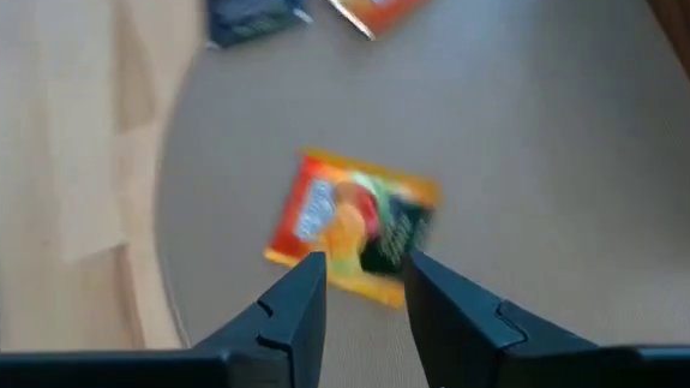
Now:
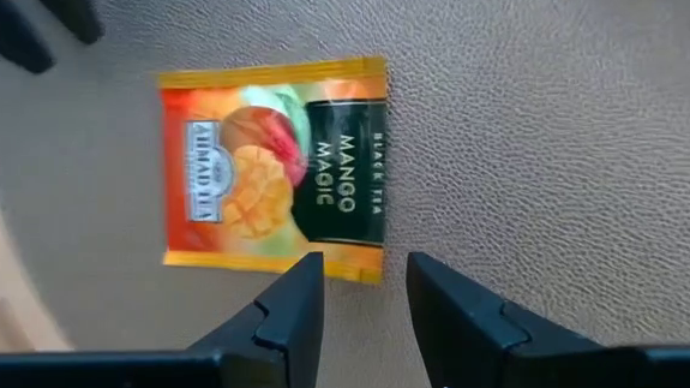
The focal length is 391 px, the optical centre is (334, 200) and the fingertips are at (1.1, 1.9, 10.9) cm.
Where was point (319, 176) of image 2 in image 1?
[383, 235]
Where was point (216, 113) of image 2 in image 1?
[333, 179]
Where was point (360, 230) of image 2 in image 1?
[397, 271]
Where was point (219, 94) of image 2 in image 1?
[338, 169]
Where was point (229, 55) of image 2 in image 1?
[350, 151]
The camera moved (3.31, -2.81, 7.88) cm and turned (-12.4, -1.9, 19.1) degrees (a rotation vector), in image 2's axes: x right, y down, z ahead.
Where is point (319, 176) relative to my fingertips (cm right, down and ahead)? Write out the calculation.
In image 1: (383, 235)
Lens distortion: small
Without the rotation = (383, 235) rotated by (12.4, 1.9, -19.1) degrees = (391, 131)
Parallax in x = 391 - 319 = 72 px
Pixels from centre = 391 - 334 = 57 px
Depth = (focal length * move right - pixels from centre * move ahead) / parallax = (391 * 3.31 - 57 * 7.88) / 72 = (1294.21 - 449.16) / 72 = 845.05 / 72 = 11.7 cm
Right of the camera = (x - centre x) * depth / focal length = (319 - 334) * 11.7 / 391 = -0.4 cm
Down from the camera = (y - centre y) * depth / focal length = (176 - 200) * 11.7 / 391 = -0.7 cm
Offset = (right, down, depth) - fingertips = (-0.4, -0.7, 11.7) - (1.1, 1.9, 10.9) = (-1.5, -2.6, 0.8) cm
If I closed now, would that point be between the fingertips? no
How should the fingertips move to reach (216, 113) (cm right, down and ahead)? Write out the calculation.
In image 1: (333, 179)
Lens distortion: small
Without the rotation = (333, 179) rotated by (12.4, 1.9, -19.1) degrees = (325, 93)
Parallax in x = 325 - 216 = 109 px
Pixels from centre = 325 - 334 = -9 px
Depth = (focal length * move right - pixels from centre * move ahead) / parallax = (391 * 3.31 - (-9) * 7.88) / 109 = (1294.21 - (-70.92)) / 109 = 1365.13 / 109 = 12.5 cm
Right of the camera = (x - centre x) * depth / focal length = (216 - 334) * 12.5 / 391 = -3.8 cm
Down from the camera = (y - centre y) * depth / focal length = (113 - 200) * 12.5 / 391 = -2.8 cm
Offset = (right, down, depth) - fingertips = (-3.8, -2.8, 12.5) - (1.1, 1.9, 10.9) = (-4.9, -4.7, 1.6) cm
If I closed now, would that point be between the fingertips? no
